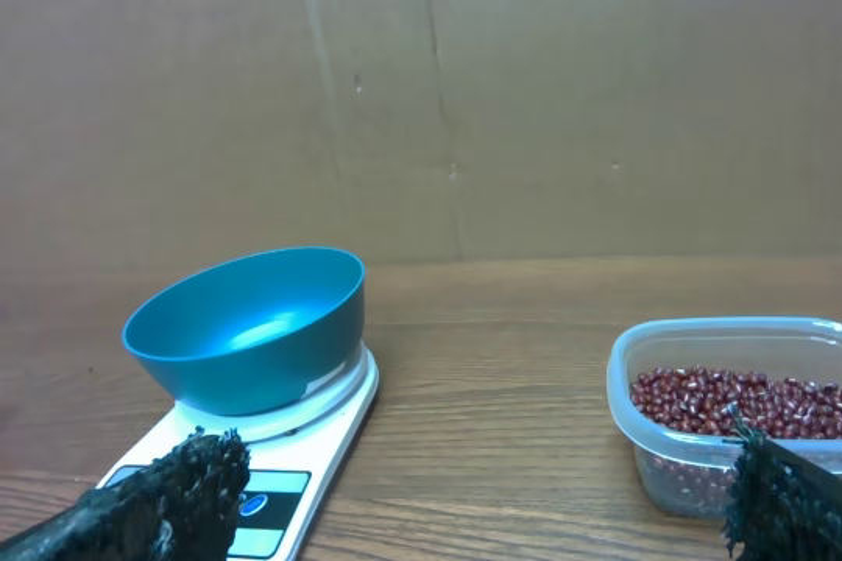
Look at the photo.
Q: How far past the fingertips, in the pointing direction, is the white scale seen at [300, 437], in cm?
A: That'd be 19.4 cm.
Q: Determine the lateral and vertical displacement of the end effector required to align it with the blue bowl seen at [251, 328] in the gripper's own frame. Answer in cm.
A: Go 21.3 cm left and 14.9 cm down.
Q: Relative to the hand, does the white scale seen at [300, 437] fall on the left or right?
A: Confirmed: left.
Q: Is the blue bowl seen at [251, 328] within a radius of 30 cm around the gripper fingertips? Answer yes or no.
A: no
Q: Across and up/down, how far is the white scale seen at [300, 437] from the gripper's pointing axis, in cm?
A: Shift 13.4 cm left and 16.9 cm down.
